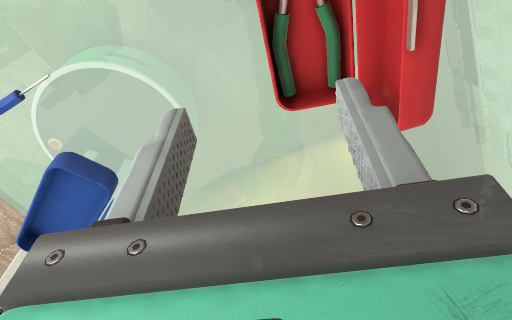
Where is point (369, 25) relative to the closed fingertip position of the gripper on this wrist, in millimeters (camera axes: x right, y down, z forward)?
(84, -80, 97)

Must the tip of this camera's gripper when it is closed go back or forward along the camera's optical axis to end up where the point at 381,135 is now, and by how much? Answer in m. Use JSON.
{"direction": "back", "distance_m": 0.050}

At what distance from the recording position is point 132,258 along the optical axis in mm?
75

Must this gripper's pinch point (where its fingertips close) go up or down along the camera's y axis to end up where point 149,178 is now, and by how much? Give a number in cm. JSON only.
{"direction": "down", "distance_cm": 3.0}

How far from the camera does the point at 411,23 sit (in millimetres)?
190

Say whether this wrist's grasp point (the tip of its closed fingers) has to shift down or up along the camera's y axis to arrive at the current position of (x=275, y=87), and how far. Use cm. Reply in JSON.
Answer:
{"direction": "up", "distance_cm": 4.0}

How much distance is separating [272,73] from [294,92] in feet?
0.12

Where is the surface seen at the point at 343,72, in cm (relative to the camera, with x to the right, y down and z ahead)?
(8.0, -8.0, 31.1)

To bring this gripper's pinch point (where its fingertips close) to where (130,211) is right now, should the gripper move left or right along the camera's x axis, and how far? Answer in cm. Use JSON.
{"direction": "left", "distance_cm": 4.3}

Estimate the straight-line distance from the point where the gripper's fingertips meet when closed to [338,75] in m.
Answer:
0.17

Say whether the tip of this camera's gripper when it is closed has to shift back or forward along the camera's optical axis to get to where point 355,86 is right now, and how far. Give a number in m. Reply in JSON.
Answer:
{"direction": "back", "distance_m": 0.020}

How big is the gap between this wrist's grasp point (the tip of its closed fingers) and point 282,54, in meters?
0.14

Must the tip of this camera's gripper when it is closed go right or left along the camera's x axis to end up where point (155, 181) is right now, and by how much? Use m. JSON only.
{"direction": "left", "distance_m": 0.038}

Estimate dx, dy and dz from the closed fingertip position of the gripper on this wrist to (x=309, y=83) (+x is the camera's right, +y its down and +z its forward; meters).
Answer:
(0.048, -0.049, 0.157)

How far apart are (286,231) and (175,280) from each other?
0.98 inches

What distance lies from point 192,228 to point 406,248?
46 millimetres

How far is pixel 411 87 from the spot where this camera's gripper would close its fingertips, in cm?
11.5

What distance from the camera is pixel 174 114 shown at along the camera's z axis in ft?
0.51

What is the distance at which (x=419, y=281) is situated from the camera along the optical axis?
0.188 ft

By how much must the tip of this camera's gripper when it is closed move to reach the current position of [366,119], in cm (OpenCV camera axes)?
(3.7, 0.9, -4.2)
